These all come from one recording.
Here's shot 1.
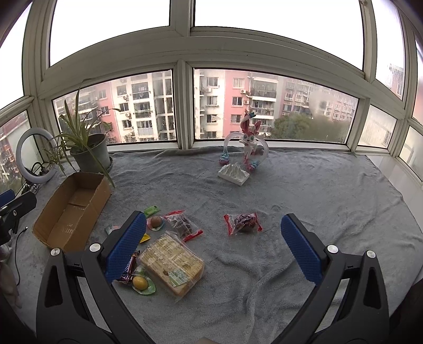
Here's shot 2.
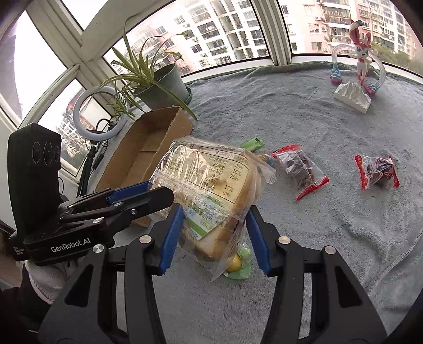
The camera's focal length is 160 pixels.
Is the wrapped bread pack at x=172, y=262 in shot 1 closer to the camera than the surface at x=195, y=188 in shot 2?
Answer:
No.
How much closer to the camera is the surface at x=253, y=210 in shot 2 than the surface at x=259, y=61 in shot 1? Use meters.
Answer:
0.320
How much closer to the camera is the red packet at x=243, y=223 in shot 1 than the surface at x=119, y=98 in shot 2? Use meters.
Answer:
0.242
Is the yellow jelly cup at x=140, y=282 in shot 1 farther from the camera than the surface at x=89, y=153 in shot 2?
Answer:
No.
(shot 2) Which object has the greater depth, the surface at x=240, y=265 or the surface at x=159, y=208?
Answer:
surface at x=240, y=265
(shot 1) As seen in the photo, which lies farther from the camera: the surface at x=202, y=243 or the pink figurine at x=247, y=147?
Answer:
pink figurine at x=247, y=147
